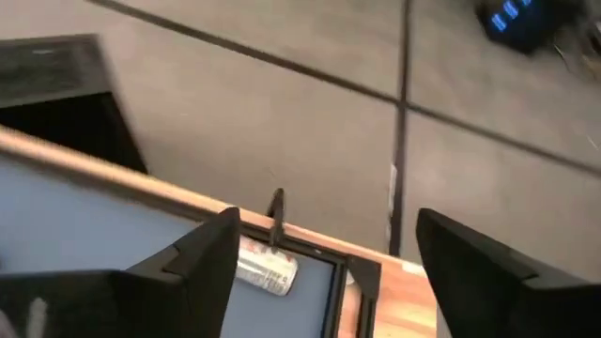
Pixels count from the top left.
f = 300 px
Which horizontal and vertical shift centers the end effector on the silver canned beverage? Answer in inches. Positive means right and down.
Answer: (-2.4, 8.4)
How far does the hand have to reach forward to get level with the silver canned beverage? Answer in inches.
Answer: 9.4
